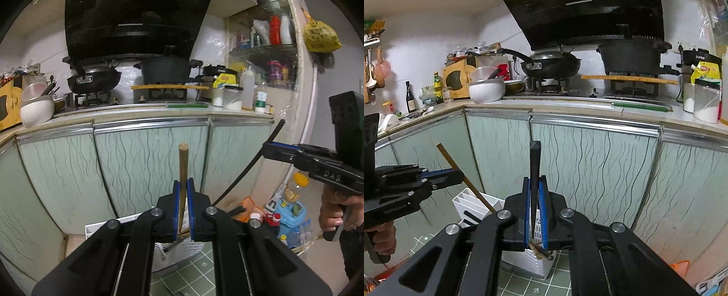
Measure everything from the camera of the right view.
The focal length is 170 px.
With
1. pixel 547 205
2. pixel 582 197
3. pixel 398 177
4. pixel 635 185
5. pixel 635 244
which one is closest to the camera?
pixel 635 244

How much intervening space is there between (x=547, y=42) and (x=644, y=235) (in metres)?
1.210

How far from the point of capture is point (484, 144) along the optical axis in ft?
2.737

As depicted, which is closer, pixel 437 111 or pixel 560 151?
pixel 560 151

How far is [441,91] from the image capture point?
1.086 meters

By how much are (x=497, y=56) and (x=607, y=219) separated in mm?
1233

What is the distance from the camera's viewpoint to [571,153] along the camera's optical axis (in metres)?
0.570

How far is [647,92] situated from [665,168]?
1.296 ft

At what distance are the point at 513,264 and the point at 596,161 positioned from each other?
395 millimetres

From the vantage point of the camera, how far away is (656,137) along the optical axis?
15.32 inches

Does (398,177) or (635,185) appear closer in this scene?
(398,177)

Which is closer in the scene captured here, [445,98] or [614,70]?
[614,70]

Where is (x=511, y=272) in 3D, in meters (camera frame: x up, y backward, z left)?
(-0.321, -0.329, 0.081)

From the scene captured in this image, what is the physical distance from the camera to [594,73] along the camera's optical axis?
0.944m

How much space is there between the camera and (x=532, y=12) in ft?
2.498

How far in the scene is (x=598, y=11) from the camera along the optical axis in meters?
0.633

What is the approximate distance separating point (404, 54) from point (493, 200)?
133.1 centimetres

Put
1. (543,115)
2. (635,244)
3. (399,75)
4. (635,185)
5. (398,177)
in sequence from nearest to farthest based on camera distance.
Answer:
(635,244) → (398,177) → (635,185) → (543,115) → (399,75)

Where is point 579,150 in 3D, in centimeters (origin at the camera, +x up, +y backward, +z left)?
(-0.9, -54.8, -11.2)

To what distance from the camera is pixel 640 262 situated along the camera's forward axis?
5.0cm

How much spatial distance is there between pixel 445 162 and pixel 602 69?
1.076 metres

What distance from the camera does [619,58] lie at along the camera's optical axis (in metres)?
0.549

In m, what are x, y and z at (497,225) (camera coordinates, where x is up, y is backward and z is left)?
(-0.037, -0.070, 0.022)
